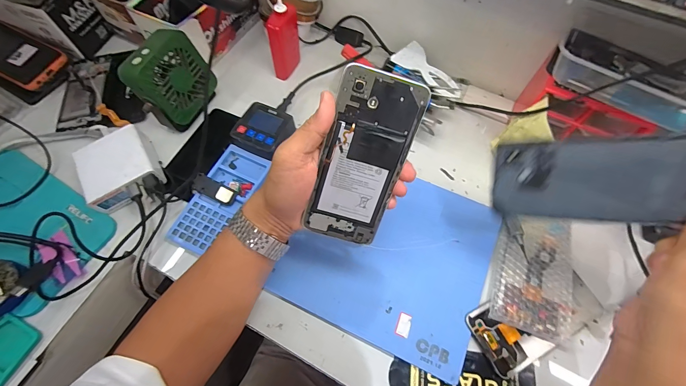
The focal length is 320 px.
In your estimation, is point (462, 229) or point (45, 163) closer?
point (462, 229)

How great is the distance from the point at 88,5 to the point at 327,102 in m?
0.51

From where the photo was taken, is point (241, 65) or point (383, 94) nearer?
point (383, 94)

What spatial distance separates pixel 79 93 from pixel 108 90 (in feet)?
0.16

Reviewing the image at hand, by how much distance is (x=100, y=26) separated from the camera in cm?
53.6

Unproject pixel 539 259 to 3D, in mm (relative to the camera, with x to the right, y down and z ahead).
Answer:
(243, 82, 394)

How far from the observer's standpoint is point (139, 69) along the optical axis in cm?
38.7

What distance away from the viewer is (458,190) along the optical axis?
1.471 ft

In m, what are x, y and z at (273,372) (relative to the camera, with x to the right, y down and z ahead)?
(-0.112, 0.290, 0.515)

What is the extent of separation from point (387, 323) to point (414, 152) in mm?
242

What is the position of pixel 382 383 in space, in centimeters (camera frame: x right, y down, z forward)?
(4.3, 20.6, 34.4)

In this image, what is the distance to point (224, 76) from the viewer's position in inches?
20.61

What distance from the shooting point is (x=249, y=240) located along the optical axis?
31.4cm

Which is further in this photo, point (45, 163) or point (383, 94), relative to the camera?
point (45, 163)

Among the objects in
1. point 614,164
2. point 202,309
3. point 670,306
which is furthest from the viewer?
point 202,309

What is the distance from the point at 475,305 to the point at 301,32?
19.37 inches

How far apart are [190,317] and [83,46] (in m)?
0.50

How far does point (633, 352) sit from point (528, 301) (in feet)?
0.44

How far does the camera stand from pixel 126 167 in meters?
0.41

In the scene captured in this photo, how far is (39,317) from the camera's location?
1.217ft

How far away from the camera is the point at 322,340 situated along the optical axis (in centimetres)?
36.0

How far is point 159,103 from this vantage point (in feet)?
1.37

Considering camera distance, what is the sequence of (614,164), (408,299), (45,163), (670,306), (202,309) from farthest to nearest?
(45,163) > (408,299) > (202,309) > (614,164) > (670,306)
